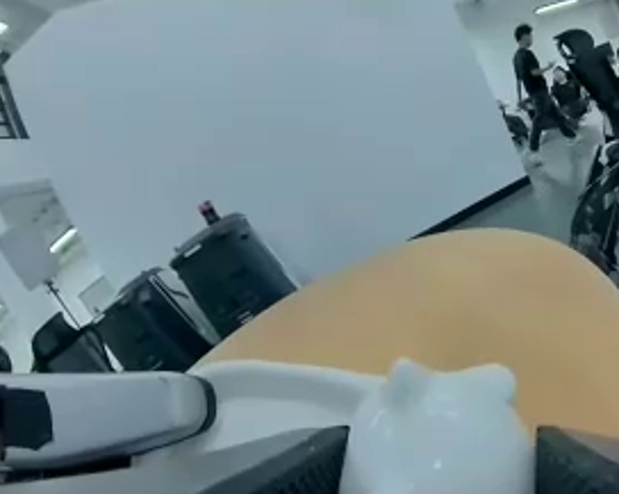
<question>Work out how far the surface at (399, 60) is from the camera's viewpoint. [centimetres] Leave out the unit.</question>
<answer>225</answer>
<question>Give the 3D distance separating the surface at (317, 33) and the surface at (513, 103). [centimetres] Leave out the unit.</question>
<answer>252</answer>
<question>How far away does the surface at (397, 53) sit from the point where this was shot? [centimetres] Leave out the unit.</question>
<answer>224</answer>
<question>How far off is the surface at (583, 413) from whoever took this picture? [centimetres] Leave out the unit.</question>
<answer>17</answer>
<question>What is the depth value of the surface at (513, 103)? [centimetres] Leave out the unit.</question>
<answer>336</answer>
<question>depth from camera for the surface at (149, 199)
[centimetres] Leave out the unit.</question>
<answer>258</answer>
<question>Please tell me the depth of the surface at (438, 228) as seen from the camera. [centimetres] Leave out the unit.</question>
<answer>244</answer>
